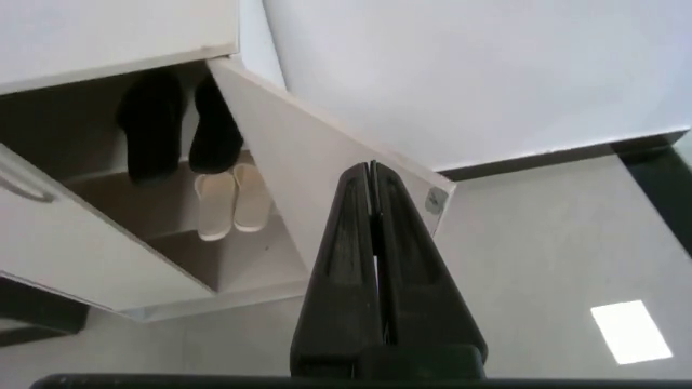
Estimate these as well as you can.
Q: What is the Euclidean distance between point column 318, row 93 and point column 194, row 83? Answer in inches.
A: 8.9 inches
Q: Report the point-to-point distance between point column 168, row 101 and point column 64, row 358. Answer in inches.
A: 35.6 inches
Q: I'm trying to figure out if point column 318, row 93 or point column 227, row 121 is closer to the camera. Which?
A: point column 227, row 121
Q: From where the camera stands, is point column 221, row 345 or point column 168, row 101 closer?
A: point column 168, row 101
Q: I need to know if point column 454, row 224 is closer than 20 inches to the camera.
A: no
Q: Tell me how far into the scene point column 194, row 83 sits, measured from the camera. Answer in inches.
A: 25.1 inches
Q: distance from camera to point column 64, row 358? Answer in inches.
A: 39.5 inches
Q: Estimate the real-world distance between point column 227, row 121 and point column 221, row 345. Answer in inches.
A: 26.6 inches
